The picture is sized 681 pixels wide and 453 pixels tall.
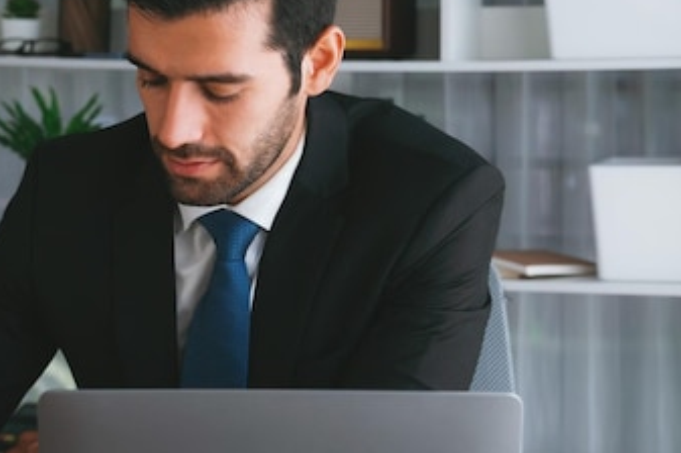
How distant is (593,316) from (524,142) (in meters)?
0.35

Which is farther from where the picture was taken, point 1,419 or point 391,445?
point 1,419

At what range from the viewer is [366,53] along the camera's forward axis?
9.61 feet

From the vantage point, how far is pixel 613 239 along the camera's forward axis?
9.01ft

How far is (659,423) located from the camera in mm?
3096

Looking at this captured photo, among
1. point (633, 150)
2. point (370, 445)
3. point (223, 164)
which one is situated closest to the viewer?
point (370, 445)

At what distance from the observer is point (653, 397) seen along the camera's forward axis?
10.2ft

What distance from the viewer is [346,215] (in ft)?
5.96

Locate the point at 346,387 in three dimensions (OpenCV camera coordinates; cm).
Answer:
(1, 17, 172)

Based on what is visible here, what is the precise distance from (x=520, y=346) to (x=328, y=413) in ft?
6.79

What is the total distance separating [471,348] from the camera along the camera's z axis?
1.76 metres

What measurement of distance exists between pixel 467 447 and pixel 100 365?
786 millimetres

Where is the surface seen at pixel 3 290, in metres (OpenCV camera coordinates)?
(-0.38, 0.07, 1.85)

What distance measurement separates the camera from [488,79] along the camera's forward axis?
315 cm

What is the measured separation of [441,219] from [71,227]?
0.41m

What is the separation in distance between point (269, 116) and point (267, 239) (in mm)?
137

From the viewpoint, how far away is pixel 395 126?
1.92m

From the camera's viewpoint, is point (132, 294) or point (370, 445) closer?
point (370, 445)

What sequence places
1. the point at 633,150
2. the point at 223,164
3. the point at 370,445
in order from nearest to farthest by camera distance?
the point at 370,445, the point at 223,164, the point at 633,150

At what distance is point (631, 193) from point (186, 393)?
1688mm

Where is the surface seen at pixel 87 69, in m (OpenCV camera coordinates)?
(-0.52, -0.32, 3.42)

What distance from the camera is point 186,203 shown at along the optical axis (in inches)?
69.6

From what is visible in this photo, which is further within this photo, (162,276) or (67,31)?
(67,31)
